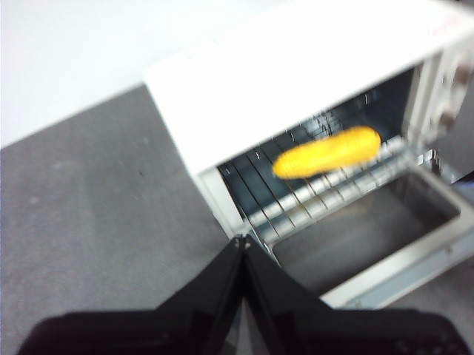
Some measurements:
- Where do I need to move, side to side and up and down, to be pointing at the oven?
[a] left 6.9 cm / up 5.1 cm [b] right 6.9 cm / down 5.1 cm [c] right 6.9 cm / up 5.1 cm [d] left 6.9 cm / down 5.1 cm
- [c] right 6.9 cm / up 5.1 cm
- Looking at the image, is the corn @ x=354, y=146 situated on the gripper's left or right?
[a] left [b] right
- [b] right
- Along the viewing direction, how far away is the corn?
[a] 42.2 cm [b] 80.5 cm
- [a] 42.2 cm
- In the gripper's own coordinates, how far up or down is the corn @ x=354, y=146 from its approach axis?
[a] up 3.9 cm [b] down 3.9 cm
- [b] down 3.9 cm
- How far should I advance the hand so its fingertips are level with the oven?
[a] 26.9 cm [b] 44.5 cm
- [a] 26.9 cm
